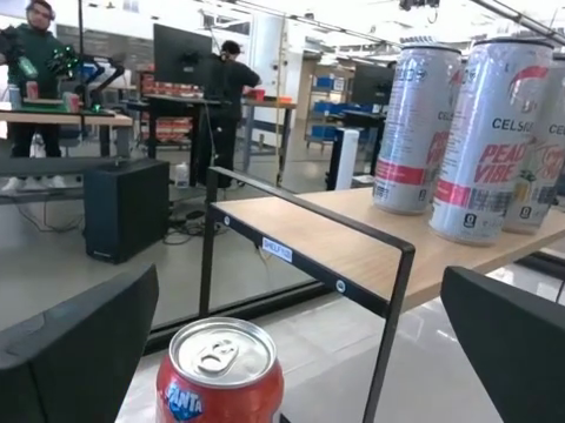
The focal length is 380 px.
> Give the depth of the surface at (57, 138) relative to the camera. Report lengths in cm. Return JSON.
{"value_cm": 251.6}
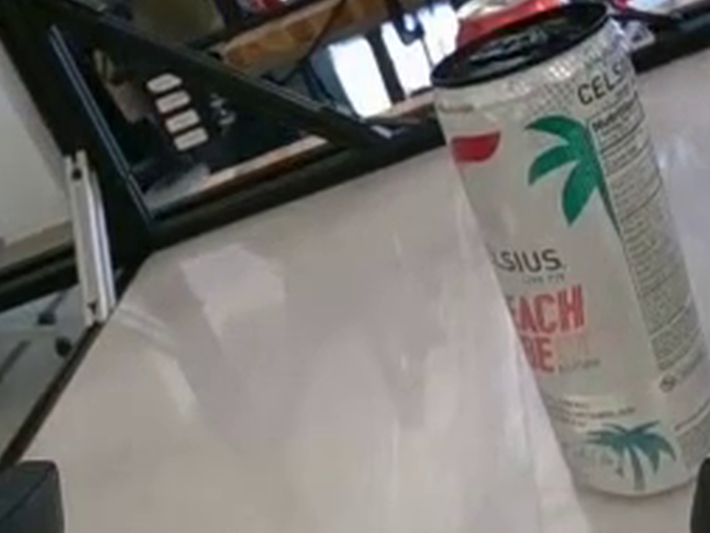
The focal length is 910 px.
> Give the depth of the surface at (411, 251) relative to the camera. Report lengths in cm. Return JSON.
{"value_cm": 60.5}
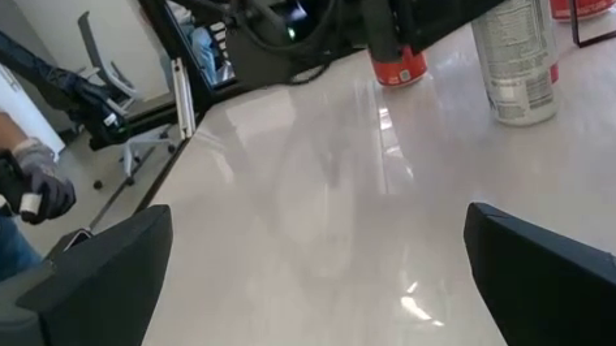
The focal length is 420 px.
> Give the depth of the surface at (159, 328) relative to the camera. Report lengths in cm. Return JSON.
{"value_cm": 36.0}
